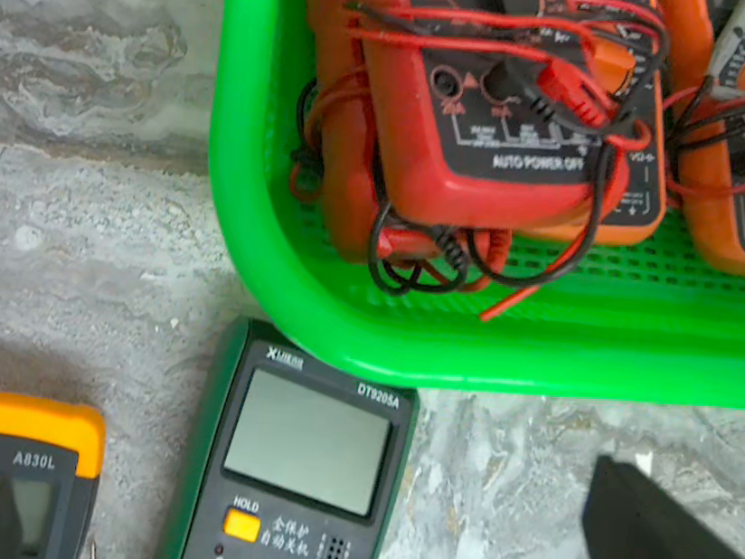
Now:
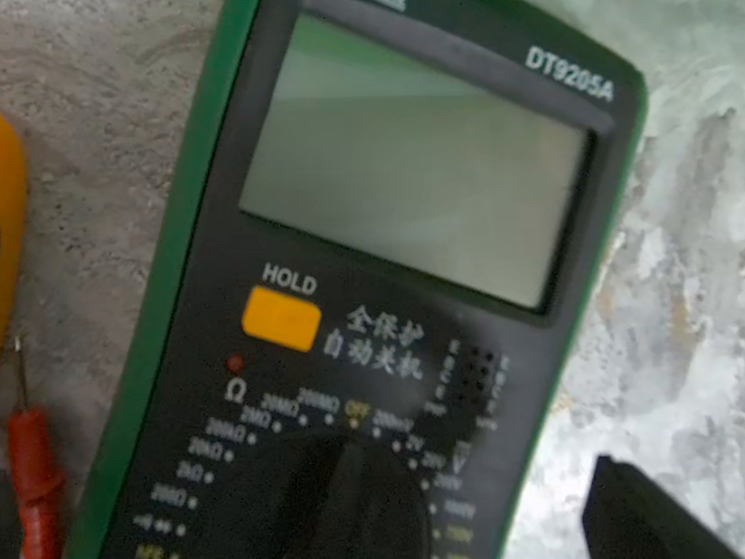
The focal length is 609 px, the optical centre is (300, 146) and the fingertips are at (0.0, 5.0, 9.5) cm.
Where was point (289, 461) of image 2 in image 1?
out of view
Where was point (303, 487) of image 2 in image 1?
out of view
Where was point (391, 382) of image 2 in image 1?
[292, 557]
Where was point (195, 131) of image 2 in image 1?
[202, 429]
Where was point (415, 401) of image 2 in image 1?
out of view
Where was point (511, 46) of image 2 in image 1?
[350, 383]
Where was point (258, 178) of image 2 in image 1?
[232, 453]
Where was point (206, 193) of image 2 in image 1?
[209, 461]
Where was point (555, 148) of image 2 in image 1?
[374, 431]
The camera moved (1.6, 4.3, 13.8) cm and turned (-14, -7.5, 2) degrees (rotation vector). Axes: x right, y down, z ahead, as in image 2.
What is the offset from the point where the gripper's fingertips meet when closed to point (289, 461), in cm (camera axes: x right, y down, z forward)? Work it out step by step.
In image 1: out of view, so can't triangulate
Depth ~ 10.3 cm
Right of the camera ~ -0.2 cm
Down from the camera ~ 5.0 cm
From the fingertips = (right, down, depth) - fingertips = (-0.2, 5.0, 10.3) - (0.0, 5.0, 9.5) = (-0.2, 0.0, 0.8) cm
Would closing now pinch that exact spot? maybe
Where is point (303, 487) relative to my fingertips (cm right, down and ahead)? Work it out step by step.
In image 1: out of view, so can't triangulate
Depth ~ 10.4 cm
Right of the camera ~ 0.0 cm
Down from the camera ~ 5.4 cm
From the fingertips = (right, down, depth) - fingertips = (0.0, 5.4, 10.4) - (0.0, 5.0, 9.5) = (0.0, 0.4, 0.9) cm
Would closing now pinch that exact spot? maybe
